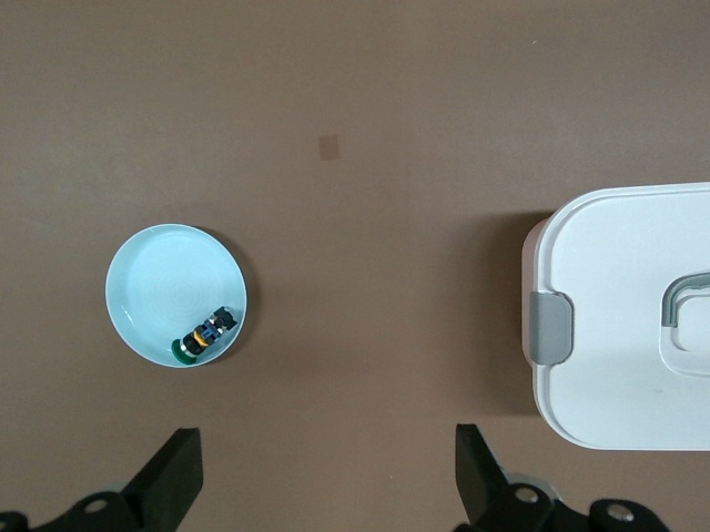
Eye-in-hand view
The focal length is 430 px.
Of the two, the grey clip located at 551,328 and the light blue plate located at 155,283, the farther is the light blue plate.
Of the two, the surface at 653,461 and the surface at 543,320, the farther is the surface at 653,461.
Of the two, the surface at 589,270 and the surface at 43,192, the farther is the surface at 43,192.
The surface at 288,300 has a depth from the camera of 54.8 cm.
